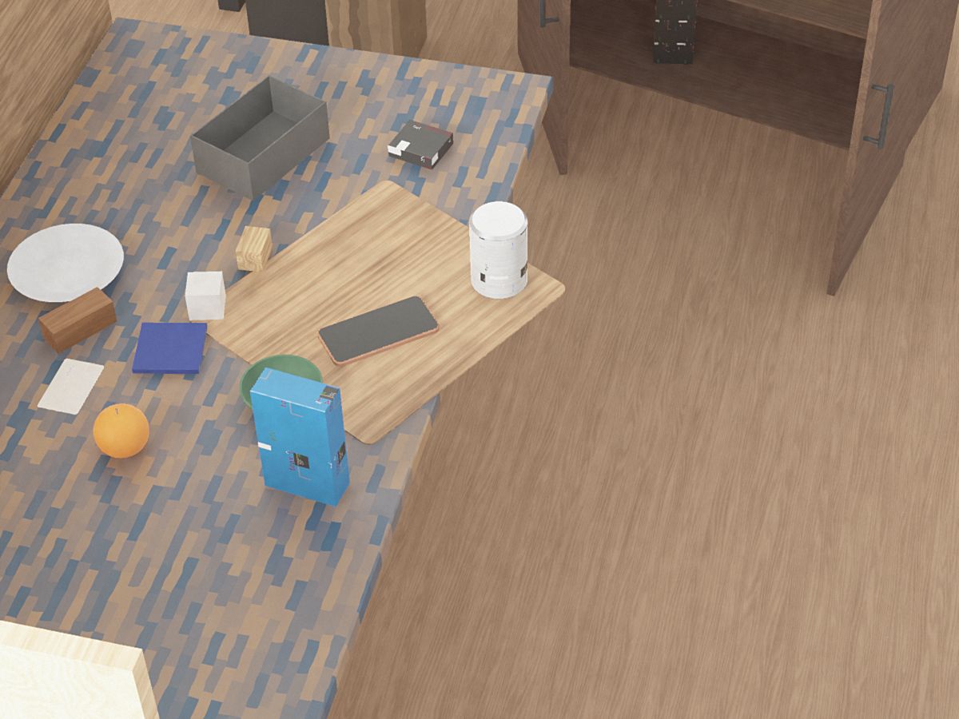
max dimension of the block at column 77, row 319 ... 0.10 m
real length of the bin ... 0.19 m
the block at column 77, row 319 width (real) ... 0.05 m
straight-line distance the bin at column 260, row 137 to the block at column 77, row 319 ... 0.45 m
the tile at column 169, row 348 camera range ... 2.38 m
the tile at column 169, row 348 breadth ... 0.08 m
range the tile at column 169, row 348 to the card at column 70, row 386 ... 0.13 m
